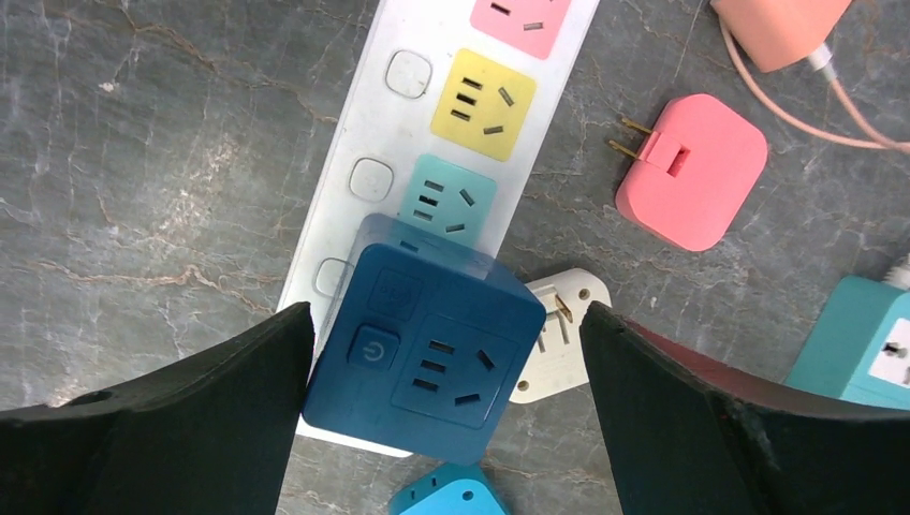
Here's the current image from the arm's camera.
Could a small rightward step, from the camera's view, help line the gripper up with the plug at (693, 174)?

Yes

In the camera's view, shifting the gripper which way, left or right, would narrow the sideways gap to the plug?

Right

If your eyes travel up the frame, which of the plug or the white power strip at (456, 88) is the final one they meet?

The white power strip

